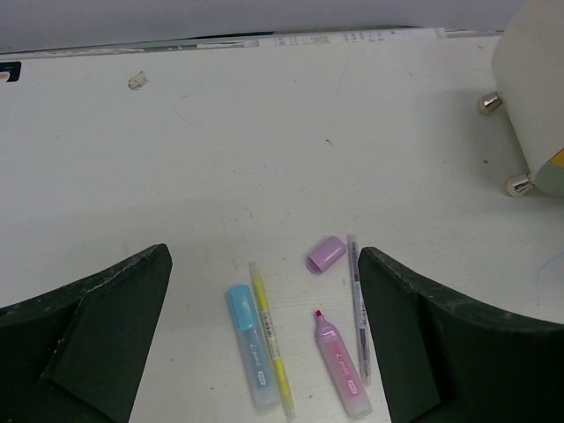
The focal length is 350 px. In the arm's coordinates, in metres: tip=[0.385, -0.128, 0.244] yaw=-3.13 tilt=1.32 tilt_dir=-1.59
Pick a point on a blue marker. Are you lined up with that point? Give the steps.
Blue marker: at (248, 346)
Going straight down, the gripper lands at: (252, 322)
Error right in the image ≈ -0.003 m
Error up in the image ≈ -0.022 m
Image right, in the arm's axes = (cos(yaw), sin(yaw)) = (cos(-3.13), sin(-3.13)) = (-1.000, -0.012)
Image up, in the arm's axes = (-sin(yaw), cos(yaw)) = (0.012, -1.000)
Move = error right · image right + error up · image up = -0.003 · (-1.000, -0.012) + (-0.022) · (0.012, -1.000) = (0.003, 0.022) m
New position = tip + move = (0.385, -0.128) + (0.003, 0.022) = (0.388, -0.106) m
Length of the move = √(0.003² + 0.022²) = 0.022 m
Lined up (within 0.02 m)? 0.022 ≥ 0.02, so no
